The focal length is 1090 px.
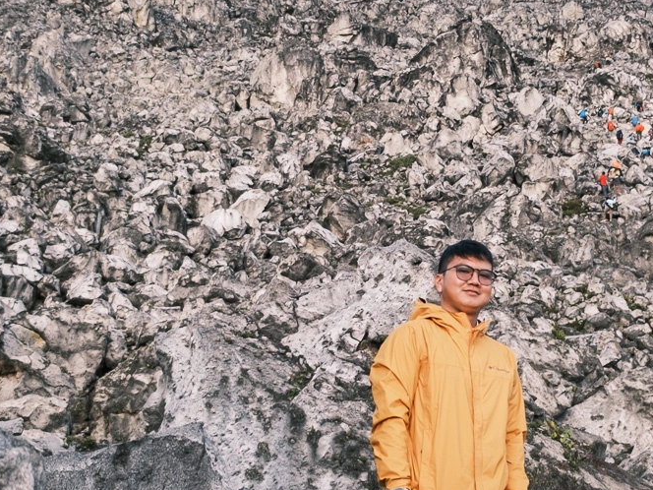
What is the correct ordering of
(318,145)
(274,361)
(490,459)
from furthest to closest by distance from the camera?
(318,145) > (274,361) > (490,459)

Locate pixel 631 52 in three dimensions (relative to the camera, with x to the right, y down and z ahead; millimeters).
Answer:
(14186, -8870, 50370)

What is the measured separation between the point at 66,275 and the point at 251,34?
101 ft

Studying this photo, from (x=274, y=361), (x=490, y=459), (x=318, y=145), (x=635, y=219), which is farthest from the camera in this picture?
(x=318, y=145)

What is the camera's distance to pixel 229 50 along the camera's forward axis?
52862mm

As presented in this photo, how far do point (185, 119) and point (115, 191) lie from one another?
1035 cm

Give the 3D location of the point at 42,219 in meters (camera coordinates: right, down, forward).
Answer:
(-7.89, -0.66, 31.06)

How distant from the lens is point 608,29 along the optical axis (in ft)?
168

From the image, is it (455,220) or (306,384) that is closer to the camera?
(306,384)

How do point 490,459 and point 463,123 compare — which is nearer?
point 490,459

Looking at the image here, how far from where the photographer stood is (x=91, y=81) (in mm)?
48791

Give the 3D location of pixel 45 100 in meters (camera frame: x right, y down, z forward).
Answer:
(-10.75, -5.48, 43.11)

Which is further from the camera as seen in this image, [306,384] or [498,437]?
[306,384]

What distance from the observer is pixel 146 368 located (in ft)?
50.7

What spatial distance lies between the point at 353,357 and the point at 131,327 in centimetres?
767

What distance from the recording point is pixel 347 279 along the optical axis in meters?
21.5

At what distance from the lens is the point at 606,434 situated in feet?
66.4

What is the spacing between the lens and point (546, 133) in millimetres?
38525

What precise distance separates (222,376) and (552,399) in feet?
28.9

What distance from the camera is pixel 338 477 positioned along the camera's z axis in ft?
42.7

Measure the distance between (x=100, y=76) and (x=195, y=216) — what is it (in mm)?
18727

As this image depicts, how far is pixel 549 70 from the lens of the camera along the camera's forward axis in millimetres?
46666

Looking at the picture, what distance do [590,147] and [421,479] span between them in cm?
3369
